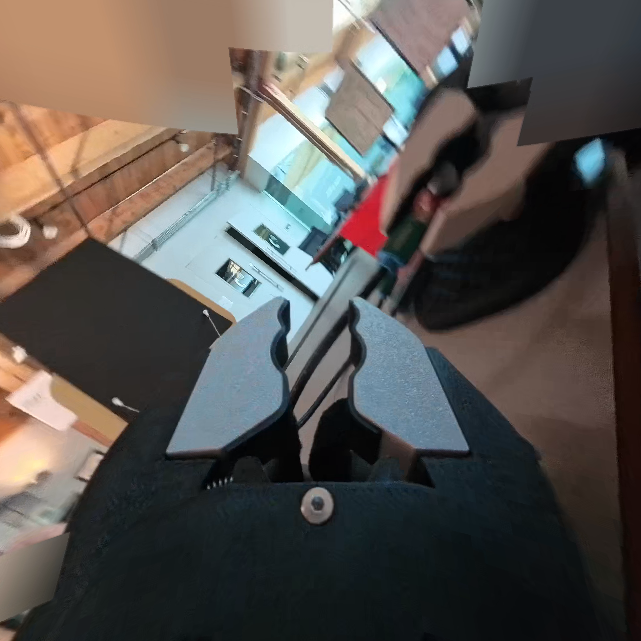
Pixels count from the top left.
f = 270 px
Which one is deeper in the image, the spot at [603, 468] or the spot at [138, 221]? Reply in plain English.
My answer is the spot at [138, 221].
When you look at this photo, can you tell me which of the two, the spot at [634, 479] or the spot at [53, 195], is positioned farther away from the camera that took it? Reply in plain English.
I'd go with the spot at [53, 195].
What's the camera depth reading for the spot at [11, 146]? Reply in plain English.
Roughly 94.8 inches.
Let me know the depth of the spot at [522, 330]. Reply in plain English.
Roughly 6.2 inches.
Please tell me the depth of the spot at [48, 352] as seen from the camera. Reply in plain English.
The spot at [48, 352] sits about 22.0 inches away.
